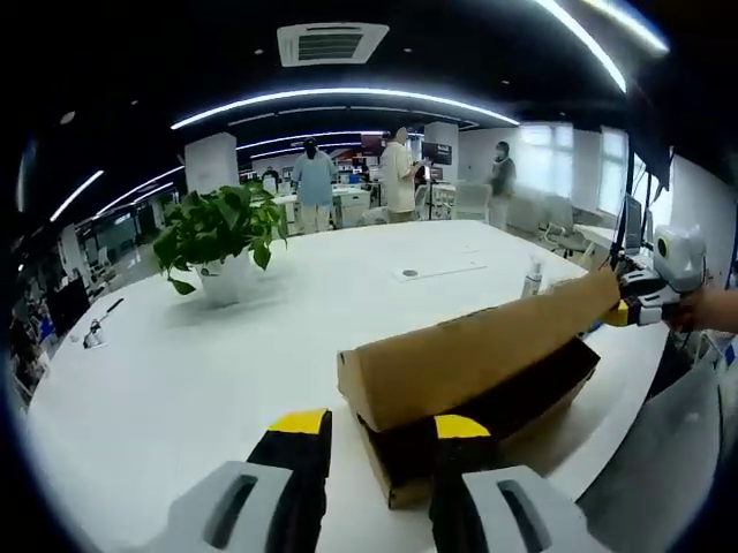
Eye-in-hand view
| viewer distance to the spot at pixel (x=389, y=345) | 10.6 cm |
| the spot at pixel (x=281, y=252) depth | 84.0 cm |
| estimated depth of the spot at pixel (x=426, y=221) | 117.9 cm |
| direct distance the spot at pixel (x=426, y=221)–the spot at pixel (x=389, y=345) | 117.5 cm |
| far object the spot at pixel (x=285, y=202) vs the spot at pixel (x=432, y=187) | the spot at pixel (x=432, y=187) |
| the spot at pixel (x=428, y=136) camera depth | 518.5 cm |
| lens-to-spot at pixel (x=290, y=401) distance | 29.5 cm |
